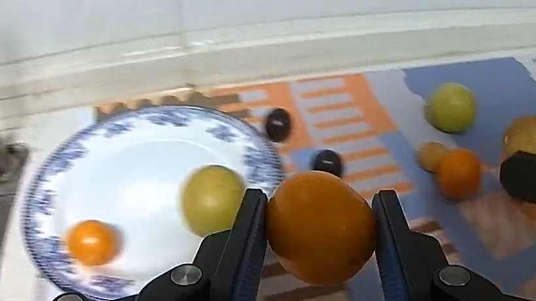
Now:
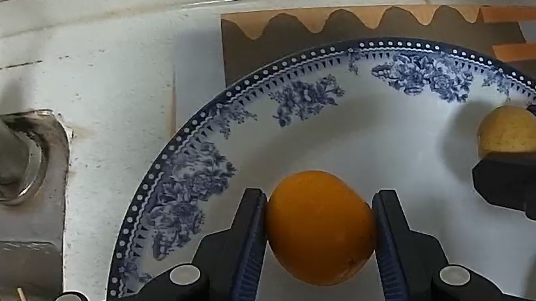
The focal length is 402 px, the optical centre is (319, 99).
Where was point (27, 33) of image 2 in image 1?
[15, 117]
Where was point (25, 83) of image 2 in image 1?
[13, 135]
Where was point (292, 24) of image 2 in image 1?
[123, 106]
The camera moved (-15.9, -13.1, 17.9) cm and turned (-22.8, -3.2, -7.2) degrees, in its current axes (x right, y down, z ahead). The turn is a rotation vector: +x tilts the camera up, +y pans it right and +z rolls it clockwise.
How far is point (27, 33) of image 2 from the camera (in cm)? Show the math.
In image 1: (15, 117)
Lens distortion: too large to triangulate
Depth by eye ≈ 17.4 cm
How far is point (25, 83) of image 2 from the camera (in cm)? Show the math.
In image 1: (13, 135)
Lens distortion: too large to triangulate
Depth by eye ≈ 16.1 cm
